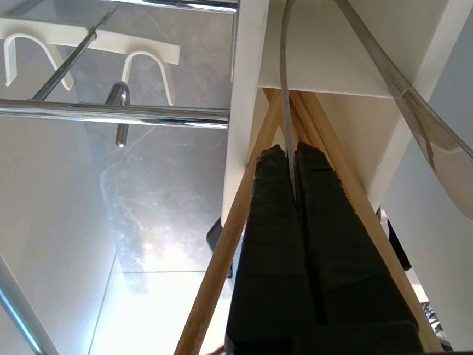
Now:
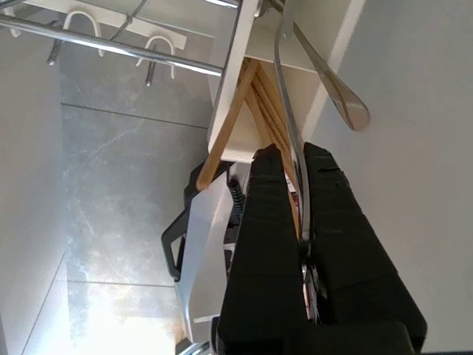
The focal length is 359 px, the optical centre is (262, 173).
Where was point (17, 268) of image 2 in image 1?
[63, 289]
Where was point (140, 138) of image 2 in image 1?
[173, 130]
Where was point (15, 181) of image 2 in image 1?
[40, 207]
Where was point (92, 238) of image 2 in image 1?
[142, 232]
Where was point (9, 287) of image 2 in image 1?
[57, 311]
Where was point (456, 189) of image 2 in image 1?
out of view
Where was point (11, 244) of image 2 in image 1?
[51, 270]
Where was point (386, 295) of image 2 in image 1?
on the gripper
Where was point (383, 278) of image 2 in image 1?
on the gripper
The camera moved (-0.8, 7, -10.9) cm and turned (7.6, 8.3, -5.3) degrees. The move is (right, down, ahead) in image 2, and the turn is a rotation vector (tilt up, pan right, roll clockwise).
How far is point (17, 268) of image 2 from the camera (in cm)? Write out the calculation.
Same point in image 1: (63, 289)
Lens distortion: small
Corrected for the turn = (63, 289) rotated by (-7.6, -8.3, 5.3) degrees = (-40, 335)
Parallax in y = 335 - 268 = 67 px
Pixels from centre = 335 - 173 = 162 px
Depth = (focal length × move down - pixels from centre × move ahead) / parallax = (359 × 7 - 162 × (-10.9)) / 67 = (2513 - (-1765.8)) / 67 = 4278.8 / 67 = 63.9 cm
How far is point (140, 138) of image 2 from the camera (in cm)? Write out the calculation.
Same point in image 1: (173, 130)
Lens distortion: small
Corrected for the turn = (173, 130) rotated by (-7.6, -8.3, 5.3) degrees = (119, 166)
Parallax in y = 166 - 138 = 28 px
Pixels from centre = 166 - 173 = -7 px
Depth = (focal length × move down - pixels from centre × move ahead) / parallax = (359 × 7 - (-7) × (-10.9)) / 28 = (2513 - 76.3) / 28 = 2436.7 / 28 = 87.0 cm
